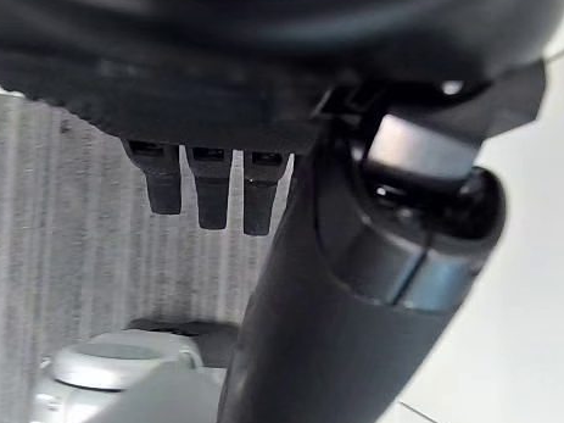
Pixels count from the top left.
- please estimate depth for the point at [519, 385]
- ~37.5cm
- Camera-to-point at [215, 126] range?
- ~7.4cm
- Is the point at [85, 287] further away from the camera than the point at [440, 329]? (yes/no)
- yes
- In this picture, how far from the camera is the point at [543, 334]?
- ~35.6cm
